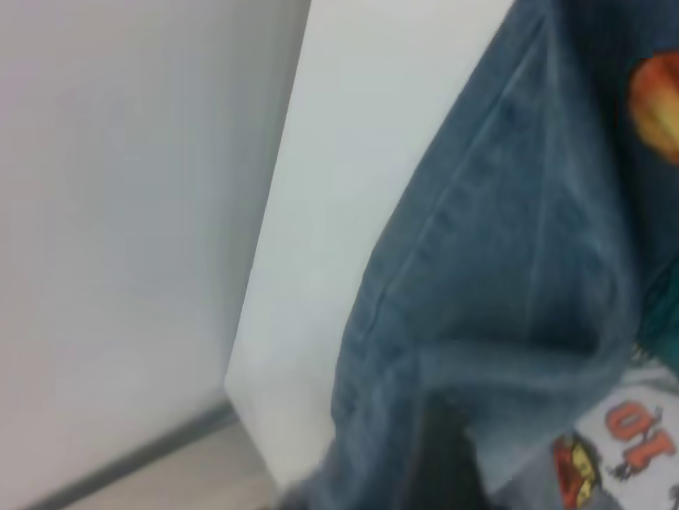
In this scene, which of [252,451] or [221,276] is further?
[252,451]

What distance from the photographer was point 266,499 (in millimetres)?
958

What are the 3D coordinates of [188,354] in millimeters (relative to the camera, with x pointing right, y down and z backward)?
(-173, 114, -764)

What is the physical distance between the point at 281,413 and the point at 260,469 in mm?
271

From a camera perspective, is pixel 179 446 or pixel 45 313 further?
pixel 179 446

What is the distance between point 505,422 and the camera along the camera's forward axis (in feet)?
0.357

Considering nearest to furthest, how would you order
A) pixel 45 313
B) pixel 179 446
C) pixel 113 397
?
pixel 45 313 < pixel 113 397 < pixel 179 446

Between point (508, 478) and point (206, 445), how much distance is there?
3.111ft

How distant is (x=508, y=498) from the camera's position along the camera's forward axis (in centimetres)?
8.8

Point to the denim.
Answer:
(512, 264)

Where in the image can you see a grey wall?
(117, 208)

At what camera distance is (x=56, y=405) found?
674 mm

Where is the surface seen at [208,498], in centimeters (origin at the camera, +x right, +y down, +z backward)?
(-18.5, 34.3, -94.3)

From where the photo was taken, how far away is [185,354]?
2.485 ft

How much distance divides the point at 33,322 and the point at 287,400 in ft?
0.898

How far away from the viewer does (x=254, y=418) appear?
0.887 m

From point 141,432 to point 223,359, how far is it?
0.163 metres

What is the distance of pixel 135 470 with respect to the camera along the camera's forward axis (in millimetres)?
997

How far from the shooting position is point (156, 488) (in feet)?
3.073
